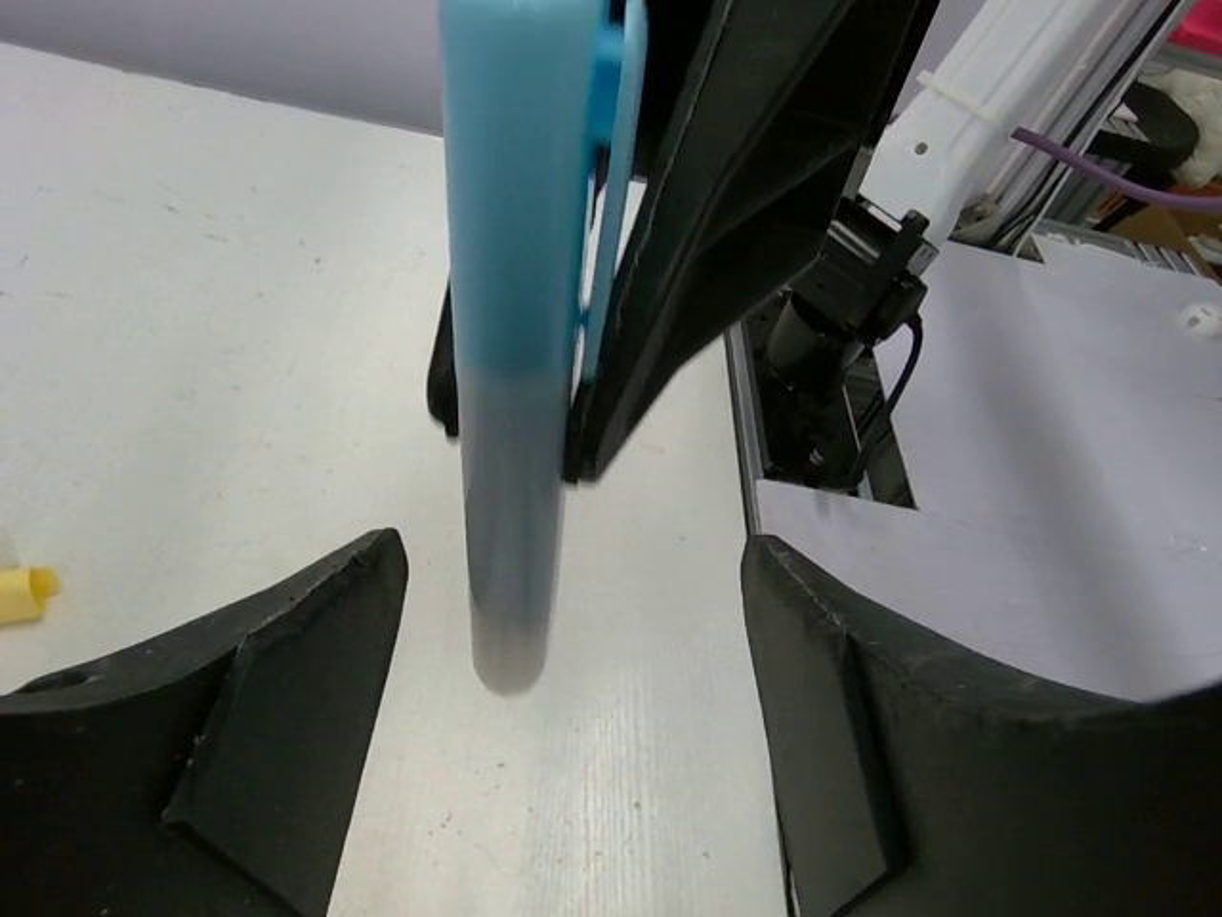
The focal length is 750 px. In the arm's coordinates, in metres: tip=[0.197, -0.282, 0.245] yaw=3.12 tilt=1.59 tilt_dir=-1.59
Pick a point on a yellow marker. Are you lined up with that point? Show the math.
Yellow marker: at (31, 591)
Where the gripper would land if lowered straight down: (569, 549)
Gap right in the image: about -0.206 m
Gap up in the image: about 0.084 m (as if seen from straight overhead; perspective puts the point's pixel below the landing spot)
Image right, in the arm's axes = (cos(yaw), sin(yaw)) = (cos(3.12), sin(3.12)) = (-1.000, 0.022)
Image up, in the arm's axes = (-sin(yaw), cos(yaw)) = (-0.022, -1.000)
Move = gap right * image right + gap up * image up = -0.206 * (-1.000, 0.022) + 0.084 * (-0.022, -1.000) = (0.204, -0.089) m
Target = tip + move = (0.197, -0.282) + (0.204, -0.089) = (0.401, -0.371) m
Distance to move = sqrt(0.204^2 + (-0.089)^2) = 0.223 m
Lined up (within 0.02 m)? 0.223 >= 0.02, so no
